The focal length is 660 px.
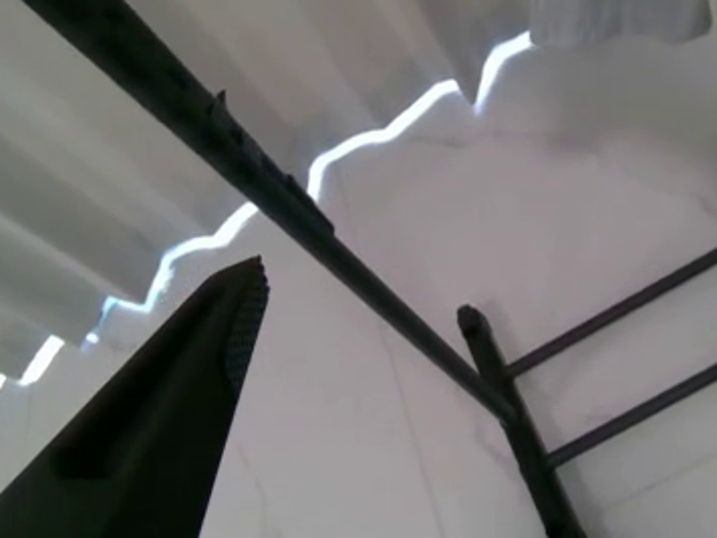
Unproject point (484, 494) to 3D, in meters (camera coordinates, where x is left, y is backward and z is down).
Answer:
(-0.160, -0.805, 0.289)

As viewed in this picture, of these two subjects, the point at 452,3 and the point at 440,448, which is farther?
the point at 452,3

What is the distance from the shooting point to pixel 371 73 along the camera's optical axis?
1.190 metres

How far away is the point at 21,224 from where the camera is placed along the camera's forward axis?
1.214 m

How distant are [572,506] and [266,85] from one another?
0.850m

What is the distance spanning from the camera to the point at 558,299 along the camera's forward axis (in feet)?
2.935

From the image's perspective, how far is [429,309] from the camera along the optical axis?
1.001 metres

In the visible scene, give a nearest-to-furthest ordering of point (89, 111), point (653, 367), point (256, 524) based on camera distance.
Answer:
point (653, 367) < point (256, 524) < point (89, 111)

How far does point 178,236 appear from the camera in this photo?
1381mm

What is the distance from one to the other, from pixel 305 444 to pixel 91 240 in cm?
59.7

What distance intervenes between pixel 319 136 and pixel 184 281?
392mm

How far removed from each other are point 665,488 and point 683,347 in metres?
0.179

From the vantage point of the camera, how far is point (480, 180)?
3.547 feet

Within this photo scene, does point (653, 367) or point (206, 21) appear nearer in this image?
point (653, 367)

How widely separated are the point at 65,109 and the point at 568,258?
0.830 m

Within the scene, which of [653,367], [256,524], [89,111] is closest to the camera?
[653,367]

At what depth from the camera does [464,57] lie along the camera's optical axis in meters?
1.158

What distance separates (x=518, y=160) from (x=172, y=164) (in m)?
0.619

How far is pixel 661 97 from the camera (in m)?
0.973

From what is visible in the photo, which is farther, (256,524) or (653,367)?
(256,524)

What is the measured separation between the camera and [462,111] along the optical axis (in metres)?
1.184

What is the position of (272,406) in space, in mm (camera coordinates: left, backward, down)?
(134, -1072, 222)

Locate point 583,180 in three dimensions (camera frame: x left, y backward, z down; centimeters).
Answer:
(-34.7, -97.3, -13.8)
